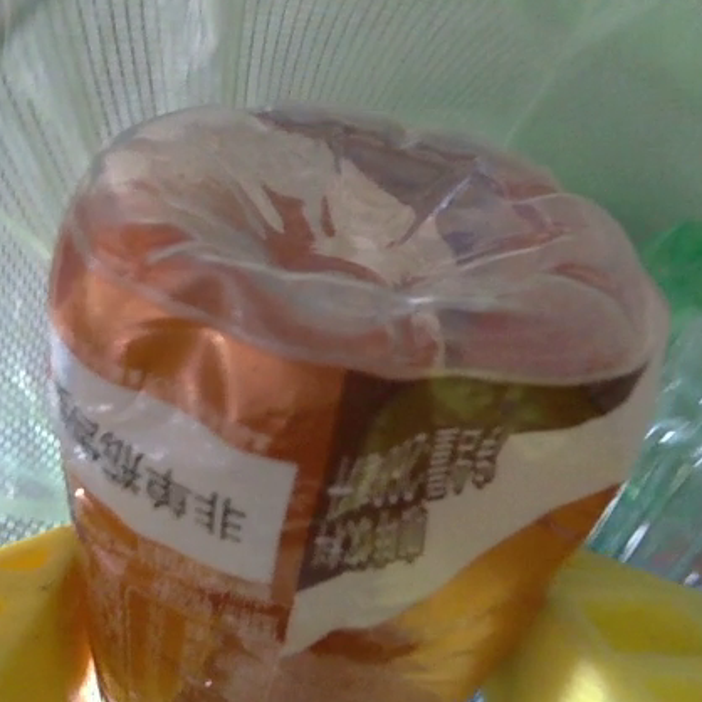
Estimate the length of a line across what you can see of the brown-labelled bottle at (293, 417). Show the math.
True size ~ 5.7 cm
Endpoints: (59, 417), (650, 417)
Size in pixels = 650 - 59 = 591 px
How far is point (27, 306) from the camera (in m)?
0.190
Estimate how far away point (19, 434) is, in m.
0.201
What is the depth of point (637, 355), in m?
0.061
